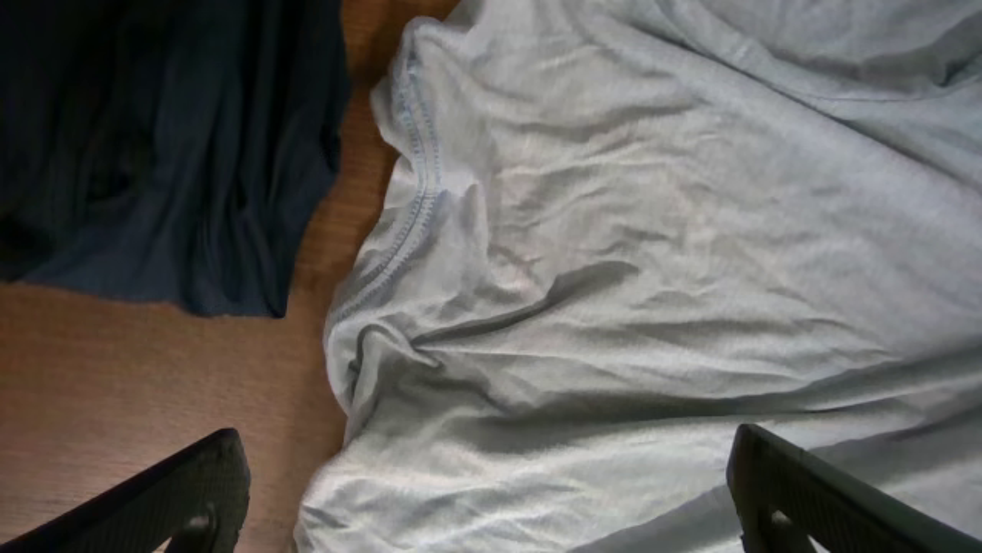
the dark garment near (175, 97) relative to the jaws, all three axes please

Move the gripper 4.3in to the left, 2.1in up and 4.4in forward.

